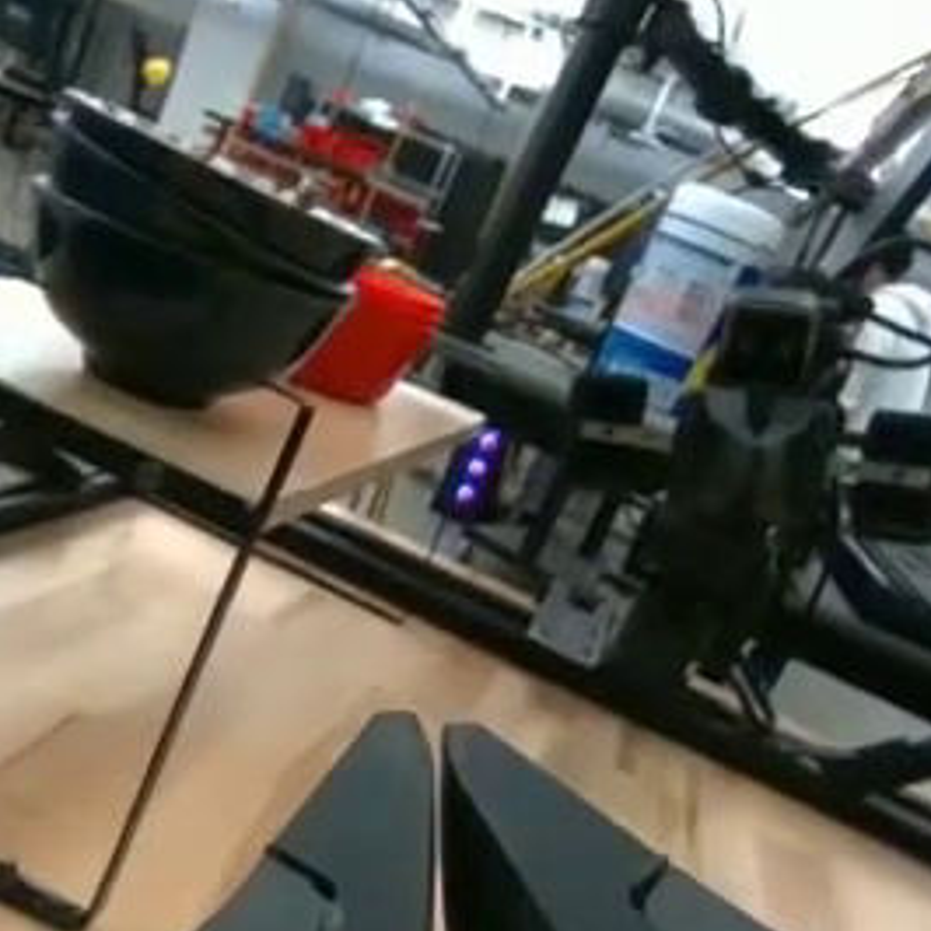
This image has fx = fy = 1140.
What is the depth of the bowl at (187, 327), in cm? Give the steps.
True size ≈ 10.4 cm
Edges: (36, 265), (286, 366)
Apparent size = √((286 - 36)² + (366 - 265)²) = 270 px
Distance from the camera = focal length · true size / apparent size = 1140 · 10.4 / 270 = 43.9 cm
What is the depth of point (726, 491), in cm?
76.6
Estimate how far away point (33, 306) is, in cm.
53.8
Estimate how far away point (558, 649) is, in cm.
98.5
